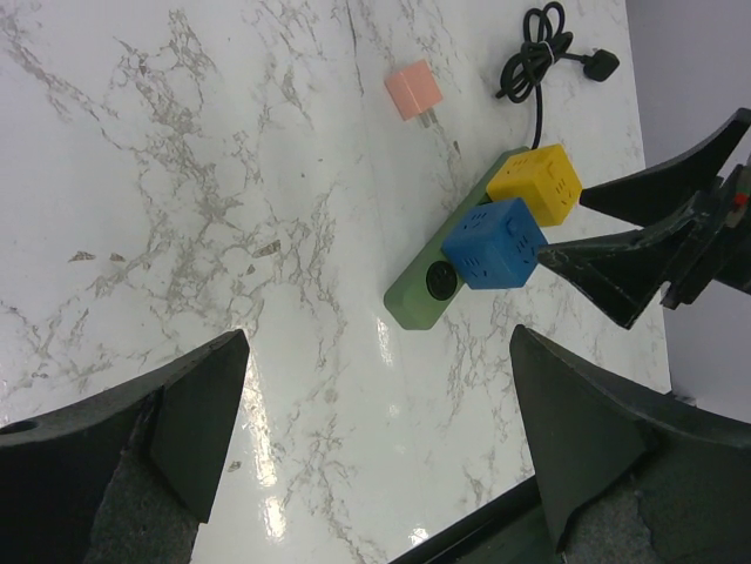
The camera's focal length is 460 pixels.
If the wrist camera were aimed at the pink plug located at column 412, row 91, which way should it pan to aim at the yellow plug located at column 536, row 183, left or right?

Right

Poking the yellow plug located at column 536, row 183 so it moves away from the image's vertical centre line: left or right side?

Left

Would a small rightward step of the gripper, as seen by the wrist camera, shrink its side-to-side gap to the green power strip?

Yes

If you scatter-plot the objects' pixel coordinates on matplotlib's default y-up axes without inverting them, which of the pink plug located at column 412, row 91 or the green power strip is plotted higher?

The green power strip

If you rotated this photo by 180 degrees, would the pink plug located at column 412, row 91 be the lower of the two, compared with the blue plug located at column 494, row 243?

Yes

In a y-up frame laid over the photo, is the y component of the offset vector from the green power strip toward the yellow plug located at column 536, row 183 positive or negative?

Positive

